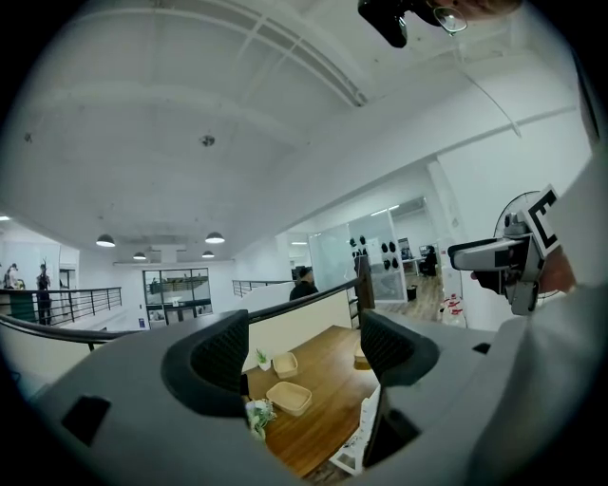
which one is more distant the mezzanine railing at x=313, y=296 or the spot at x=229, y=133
The spot at x=229, y=133.
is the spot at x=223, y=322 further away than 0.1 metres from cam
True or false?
False.
